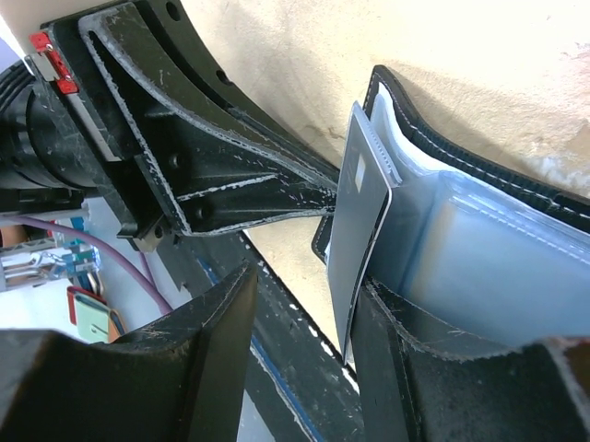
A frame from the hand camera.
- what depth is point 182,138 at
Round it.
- The depth is 0.16 meters.
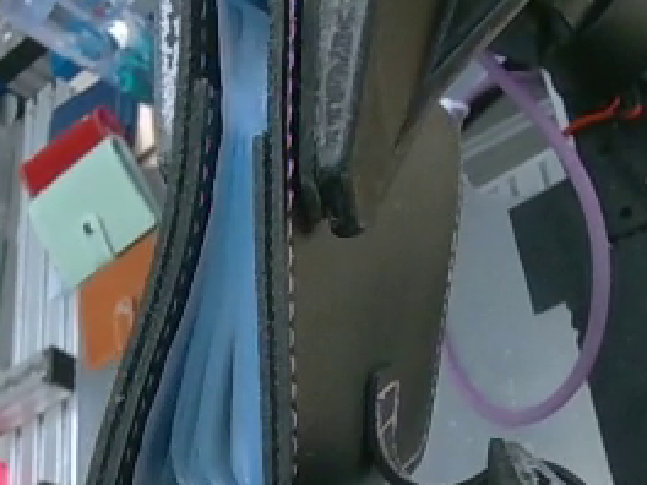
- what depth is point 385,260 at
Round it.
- The depth is 0.13 meters.
